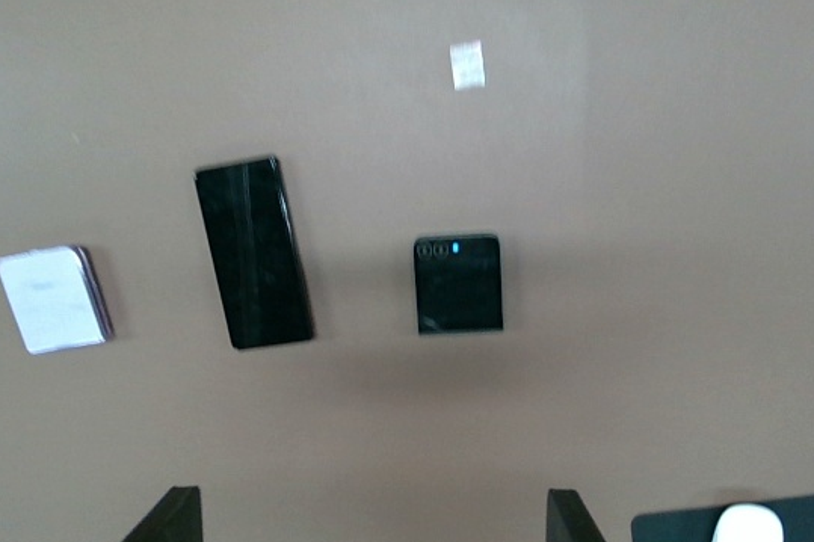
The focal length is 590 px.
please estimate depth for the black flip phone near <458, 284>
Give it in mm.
479 millimeters
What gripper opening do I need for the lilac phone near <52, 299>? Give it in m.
0.08 meters
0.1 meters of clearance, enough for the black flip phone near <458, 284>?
yes
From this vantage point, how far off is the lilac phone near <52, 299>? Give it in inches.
20 inches
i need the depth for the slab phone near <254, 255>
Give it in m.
0.49 meters
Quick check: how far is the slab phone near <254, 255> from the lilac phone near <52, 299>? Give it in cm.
18 centimeters
